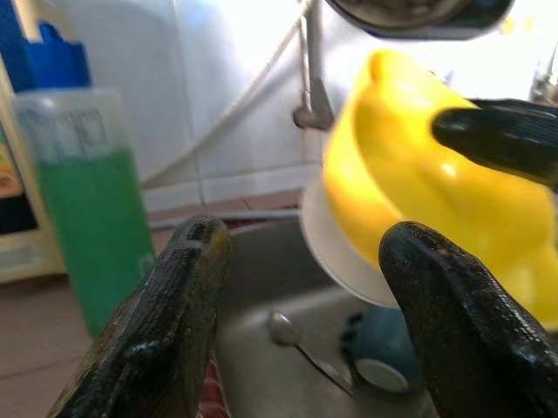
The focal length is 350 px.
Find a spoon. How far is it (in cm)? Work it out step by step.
Position in the image: (283, 331)
Endpoints: (268, 317), (339, 387)
Apparent size = √((339 - 268)² + (387 - 317)²) = 100 px
Physical size ≈ 12.6 cm
Depth = focal length · physical size / apparent size = 350 · 12.6 / 100 = 44.1 cm
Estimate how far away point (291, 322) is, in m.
0.472
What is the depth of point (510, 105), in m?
0.176
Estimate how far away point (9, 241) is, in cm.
28.0
